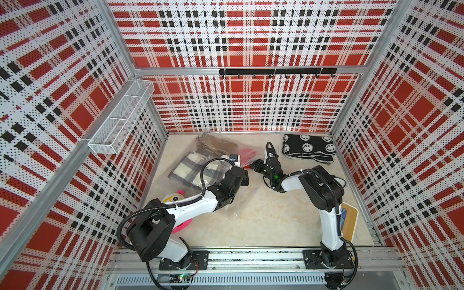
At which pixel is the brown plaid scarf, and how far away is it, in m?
(206, 143), 1.098 m
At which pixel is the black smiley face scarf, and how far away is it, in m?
(322, 148), 1.077 m
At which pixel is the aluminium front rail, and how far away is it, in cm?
(367, 259), 76.2 cm
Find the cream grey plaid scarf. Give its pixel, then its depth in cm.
(189, 170), 96.9 cm
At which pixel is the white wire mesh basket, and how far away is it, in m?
(107, 140), 0.692 m
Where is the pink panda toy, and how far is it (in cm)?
(179, 194), 88.5 cm
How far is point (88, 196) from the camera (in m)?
0.65
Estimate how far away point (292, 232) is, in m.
0.83
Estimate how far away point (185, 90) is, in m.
1.03
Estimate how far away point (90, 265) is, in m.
0.66
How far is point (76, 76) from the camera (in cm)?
61.1
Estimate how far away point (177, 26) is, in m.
0.77
